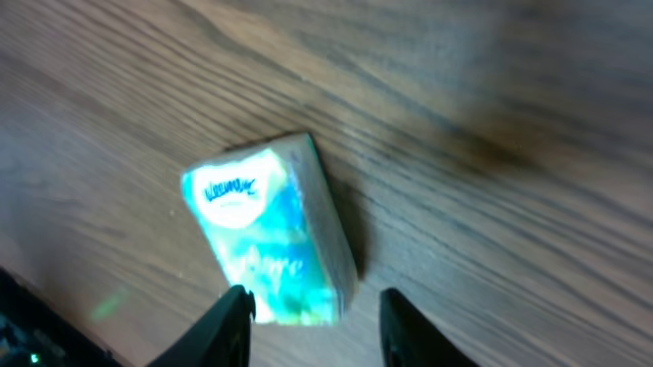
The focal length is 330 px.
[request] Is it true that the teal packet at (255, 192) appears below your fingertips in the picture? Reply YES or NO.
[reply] NO.
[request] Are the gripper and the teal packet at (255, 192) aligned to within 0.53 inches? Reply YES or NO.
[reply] NO.
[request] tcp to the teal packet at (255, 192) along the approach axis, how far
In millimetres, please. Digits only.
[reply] 31
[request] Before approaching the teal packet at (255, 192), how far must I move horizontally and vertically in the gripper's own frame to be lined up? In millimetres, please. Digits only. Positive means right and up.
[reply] [-24, 20]
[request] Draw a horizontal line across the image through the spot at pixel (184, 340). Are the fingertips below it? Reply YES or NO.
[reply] NO.
